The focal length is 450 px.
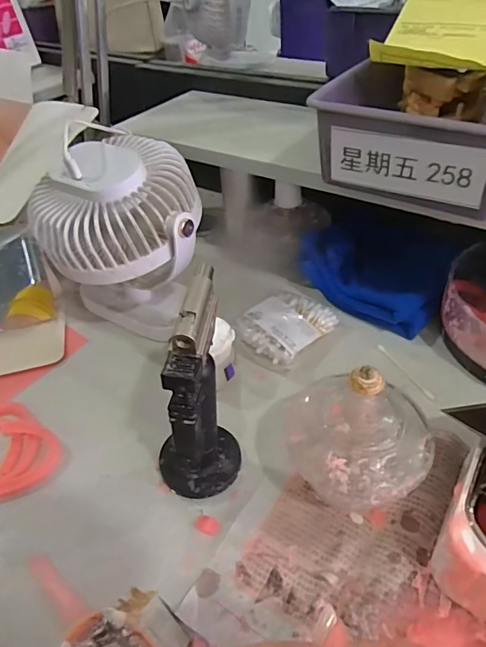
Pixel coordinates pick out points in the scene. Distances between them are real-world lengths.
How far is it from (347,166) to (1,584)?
38.4cm

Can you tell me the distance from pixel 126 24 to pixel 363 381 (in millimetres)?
783

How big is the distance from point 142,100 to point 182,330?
0.564 m

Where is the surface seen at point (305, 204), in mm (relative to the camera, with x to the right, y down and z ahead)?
(70, -133, 503)

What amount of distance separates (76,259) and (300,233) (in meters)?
0.234

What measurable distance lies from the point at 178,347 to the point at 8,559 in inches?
7.84

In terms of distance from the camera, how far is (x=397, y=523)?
11.81 inches

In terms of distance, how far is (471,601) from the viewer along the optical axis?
25.5 cm

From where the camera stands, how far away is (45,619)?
0.277 m

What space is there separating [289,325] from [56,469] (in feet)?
0.749

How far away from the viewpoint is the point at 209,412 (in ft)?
0.972

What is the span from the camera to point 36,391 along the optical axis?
0.404m

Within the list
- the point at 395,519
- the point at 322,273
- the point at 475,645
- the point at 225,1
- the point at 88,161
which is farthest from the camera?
the point at 225,1

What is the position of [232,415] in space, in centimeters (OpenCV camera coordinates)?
(-0.8, 7.7, 37.4)

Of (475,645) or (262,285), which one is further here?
(262,285)

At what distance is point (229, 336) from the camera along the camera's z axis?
377 mm

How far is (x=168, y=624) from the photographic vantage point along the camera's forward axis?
268 millimetres

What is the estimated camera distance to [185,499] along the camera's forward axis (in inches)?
12.81

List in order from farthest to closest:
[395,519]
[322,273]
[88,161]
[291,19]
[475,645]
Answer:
[291,19] > [322,273] > [88,161] > [395,519] > [475,645]

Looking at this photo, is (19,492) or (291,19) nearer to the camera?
(19,492)

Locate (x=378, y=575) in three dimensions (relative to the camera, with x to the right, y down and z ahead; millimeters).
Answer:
(84, 155, 277)

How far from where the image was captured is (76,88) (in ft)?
1.828

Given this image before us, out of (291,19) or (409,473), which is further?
(291,19)
